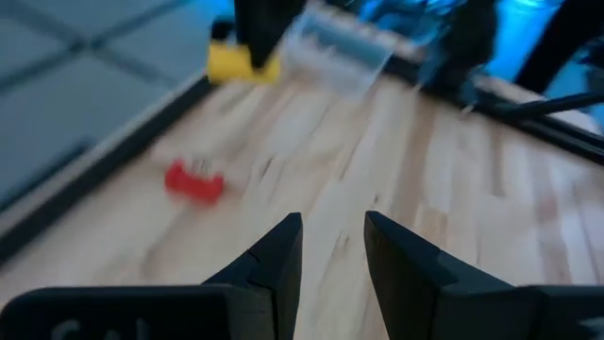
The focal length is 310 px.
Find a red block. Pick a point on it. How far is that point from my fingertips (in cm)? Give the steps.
Where the fingertips would meet: at (333, 226), depth ≈ 11.0 cm
Red block: at (202, 189), depth ≈ 35.6 cm
Forward = object depth - fingertip depth = 35.6 - 11.0 = 24.6 cm
Right of the fingertips ≈ -13.0 cm
Down from the fingertips ≈ 0.0 cm
Distance = √(forward² + right² + down²) = √(24.6² + (-13.0)² + 0.0²) = 27.8 cm
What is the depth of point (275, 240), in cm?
8.1
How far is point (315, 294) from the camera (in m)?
0.322
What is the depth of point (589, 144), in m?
0.600
